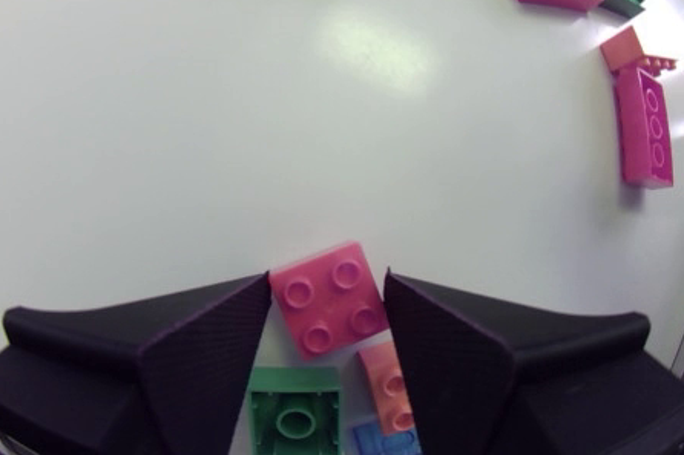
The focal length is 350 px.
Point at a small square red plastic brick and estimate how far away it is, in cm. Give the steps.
Position in the image: (325, 290)
Edge pixels: (284, 317), (373, 283)
Apparent size = √((373 - 284)² + (317 - 283)²) = 95 px
Real size ≈ 3.0 cm
Depth = focal length · real size / apparent size = 350 · 3.0 / 95 = 11.1 cm
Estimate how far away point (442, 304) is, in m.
0.068
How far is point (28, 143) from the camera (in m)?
0.121
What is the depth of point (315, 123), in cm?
13.1
